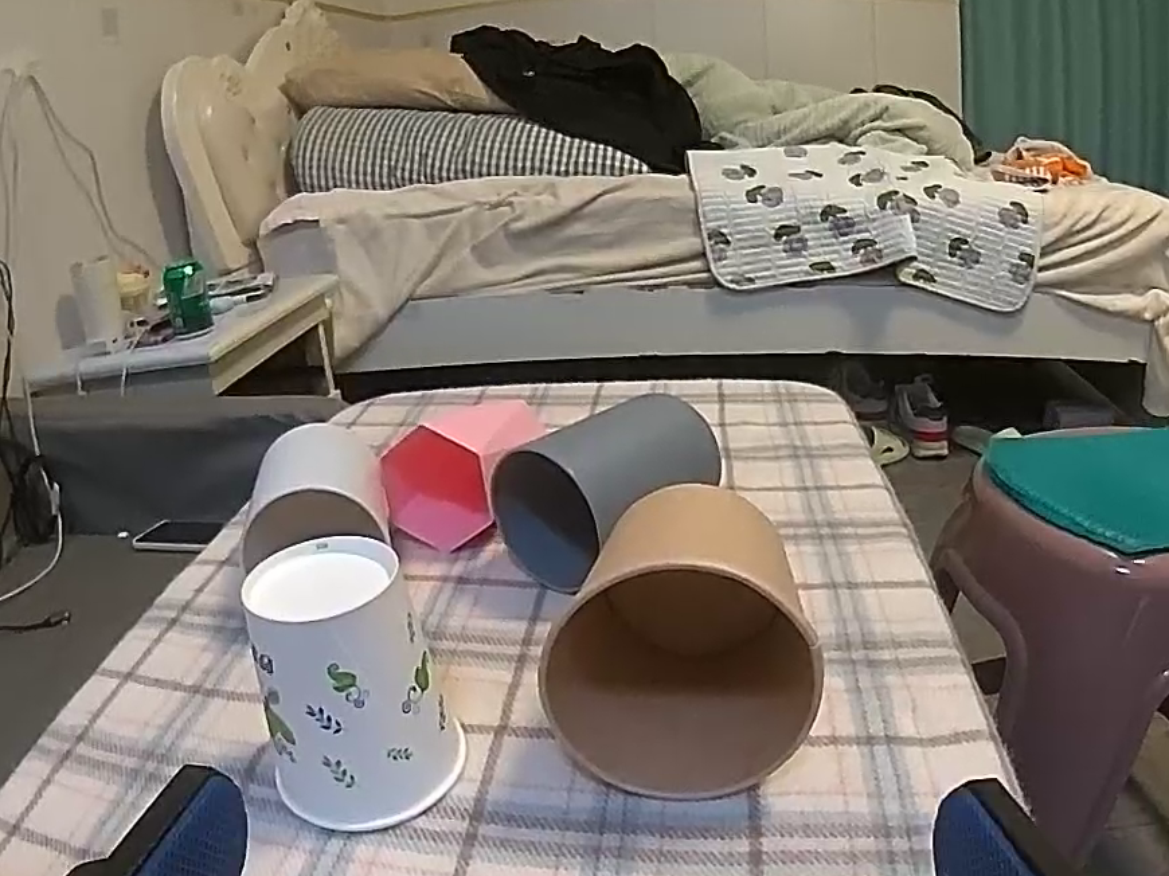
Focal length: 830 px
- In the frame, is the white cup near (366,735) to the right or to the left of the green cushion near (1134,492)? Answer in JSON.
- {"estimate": "left"}
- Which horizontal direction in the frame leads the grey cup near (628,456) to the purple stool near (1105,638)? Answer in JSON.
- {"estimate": "right"}
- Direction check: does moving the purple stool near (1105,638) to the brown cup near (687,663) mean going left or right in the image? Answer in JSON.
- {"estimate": "left"}
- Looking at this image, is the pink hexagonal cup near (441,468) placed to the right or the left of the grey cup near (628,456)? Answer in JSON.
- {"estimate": "left"}
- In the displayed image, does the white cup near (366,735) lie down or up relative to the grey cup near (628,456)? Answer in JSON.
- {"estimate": "down"}
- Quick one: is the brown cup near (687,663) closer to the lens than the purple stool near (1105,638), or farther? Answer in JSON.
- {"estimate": "closer"}
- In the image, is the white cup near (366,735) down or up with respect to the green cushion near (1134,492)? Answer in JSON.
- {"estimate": "down"}
